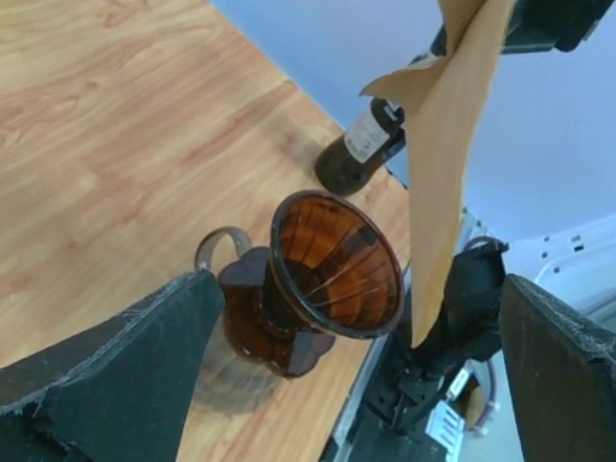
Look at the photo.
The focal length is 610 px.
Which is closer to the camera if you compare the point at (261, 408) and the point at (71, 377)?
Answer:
The point at (71, 377).
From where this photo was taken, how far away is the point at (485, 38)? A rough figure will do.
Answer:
Roughly 0.15 m.
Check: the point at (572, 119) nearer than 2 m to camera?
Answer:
Yes.
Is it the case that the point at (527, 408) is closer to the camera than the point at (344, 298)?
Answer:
Yes.
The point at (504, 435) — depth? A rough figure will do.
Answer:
Roughly 0.66 m.
